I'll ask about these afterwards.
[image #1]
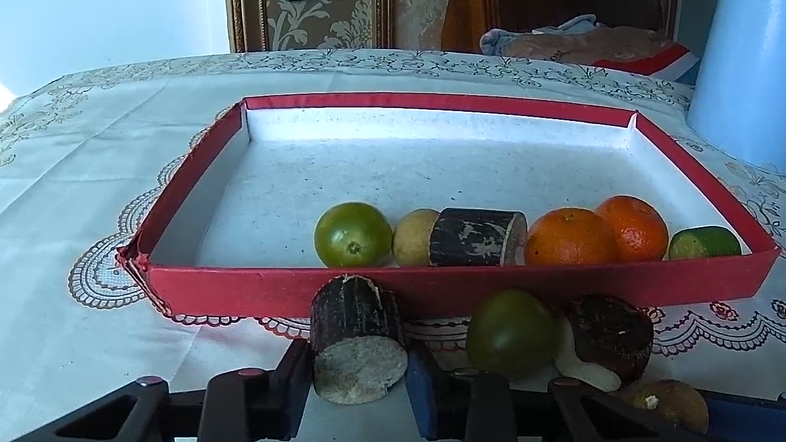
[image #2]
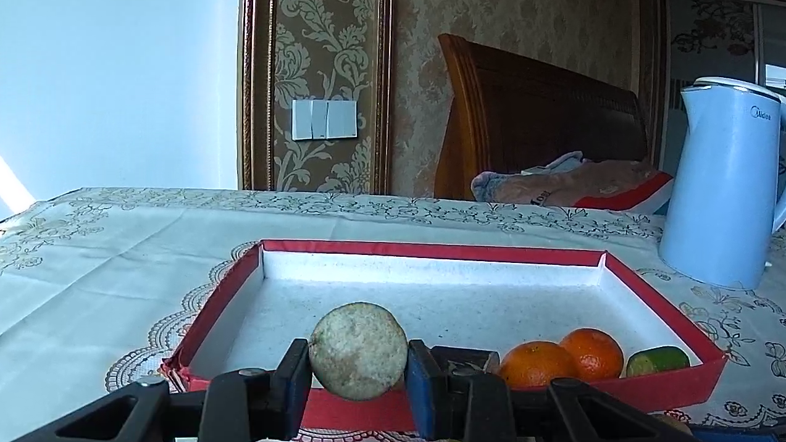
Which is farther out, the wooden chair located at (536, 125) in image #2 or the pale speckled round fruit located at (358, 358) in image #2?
The wooden chair
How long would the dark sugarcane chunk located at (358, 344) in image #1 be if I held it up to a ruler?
Approx. 4.4 cm
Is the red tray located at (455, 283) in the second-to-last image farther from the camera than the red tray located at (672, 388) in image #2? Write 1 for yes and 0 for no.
0
